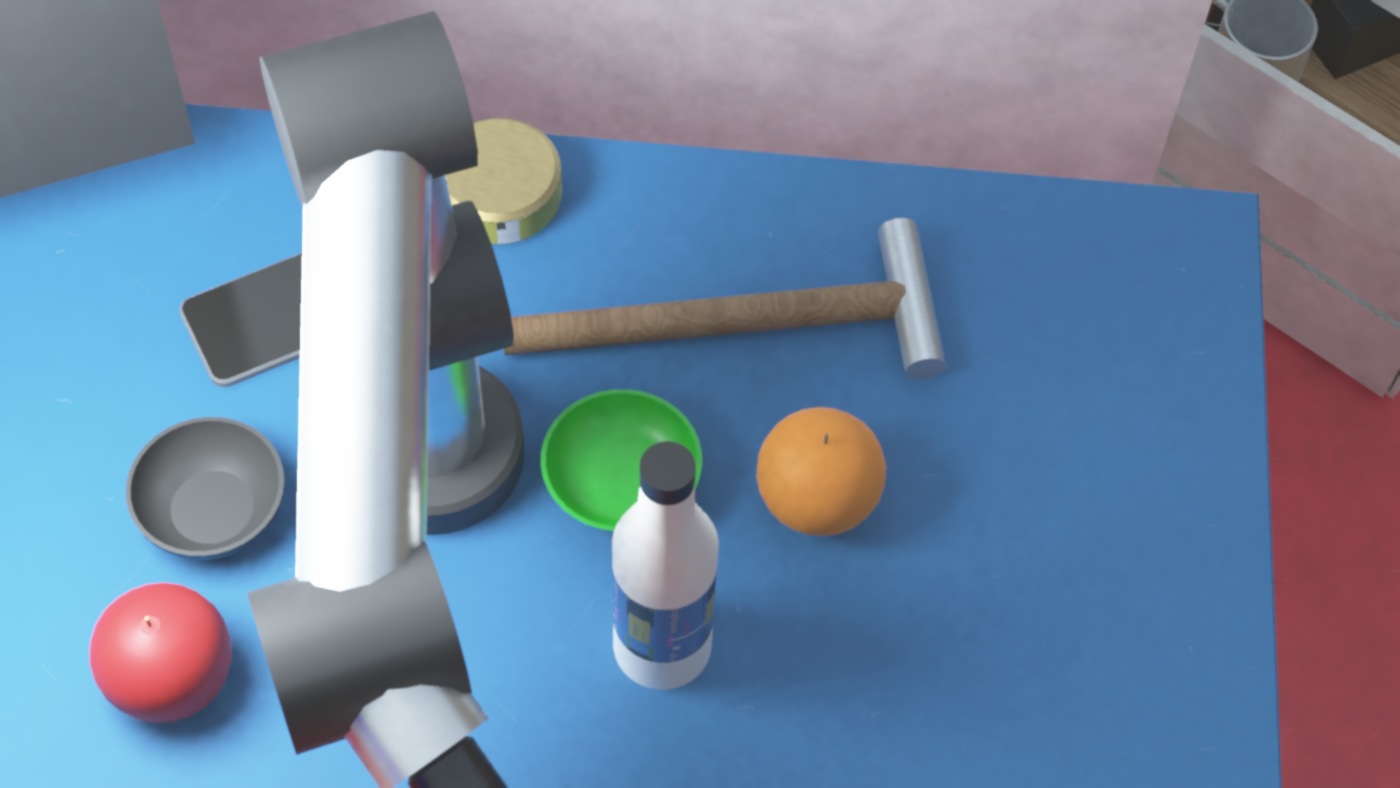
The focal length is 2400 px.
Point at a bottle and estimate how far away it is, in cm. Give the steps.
Pixel: (664, 574)
Endpoints: (612, 565), (716, 565)
Apparent size = 716 - 612 = 104 px
Real size ≈ 5.8 cm
Depth = focal length · real size / apparent size = 2400 · 5.8 / 104 = 133.8 cm
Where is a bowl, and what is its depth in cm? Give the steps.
Pixel: (205, 488)
Endpoints: (125, 488), (283, 488)
Apparent size = 283 - 125 = 158 px
Real size ≈ 9.7 cm
Depth = focal length · real size / apparent size = 2400 · 9.7 / 158 = 147.3 cm
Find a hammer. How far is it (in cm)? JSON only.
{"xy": [765, 312], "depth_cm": 156.8}
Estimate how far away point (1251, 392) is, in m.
1.574
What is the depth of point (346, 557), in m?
1.226
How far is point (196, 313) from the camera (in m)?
1.574
